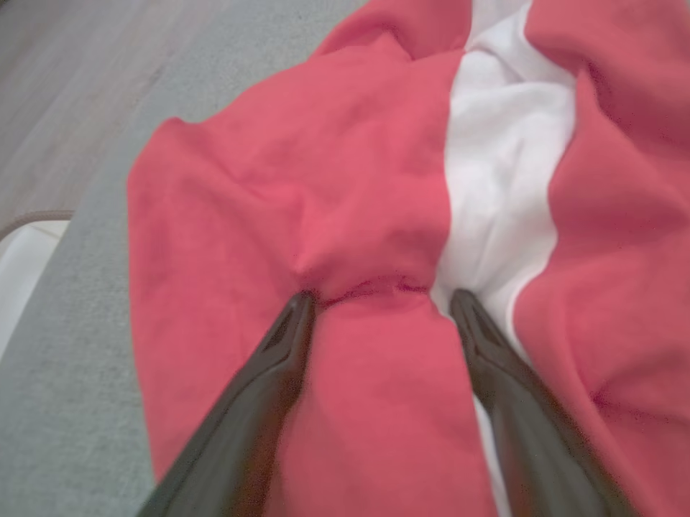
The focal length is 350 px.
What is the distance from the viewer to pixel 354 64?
125 millimetres

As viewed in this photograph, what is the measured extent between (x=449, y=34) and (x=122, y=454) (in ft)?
0.608

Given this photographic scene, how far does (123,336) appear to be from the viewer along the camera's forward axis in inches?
5.45

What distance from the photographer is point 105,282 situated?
154 millimetres

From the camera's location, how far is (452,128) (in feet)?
0.328

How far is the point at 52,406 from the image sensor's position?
0.439 feet

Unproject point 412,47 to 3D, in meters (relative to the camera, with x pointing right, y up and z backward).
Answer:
(0.025, 0.079, -0.131)

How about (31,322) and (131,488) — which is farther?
(31,322)

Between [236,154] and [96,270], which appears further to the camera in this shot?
[96,270]

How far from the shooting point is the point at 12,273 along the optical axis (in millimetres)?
483

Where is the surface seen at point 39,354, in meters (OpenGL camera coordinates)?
(-0.124, -0.039, -0.148)

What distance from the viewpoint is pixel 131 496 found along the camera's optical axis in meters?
0.109

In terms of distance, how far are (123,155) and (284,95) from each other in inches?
4.61

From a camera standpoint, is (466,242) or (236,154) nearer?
(466,242)

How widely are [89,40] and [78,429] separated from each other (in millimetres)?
1298

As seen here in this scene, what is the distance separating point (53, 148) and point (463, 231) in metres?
1.038

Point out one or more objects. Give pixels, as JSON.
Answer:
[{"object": "garment", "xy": [352, 180]}]

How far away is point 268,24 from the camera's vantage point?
23.2 centimetres
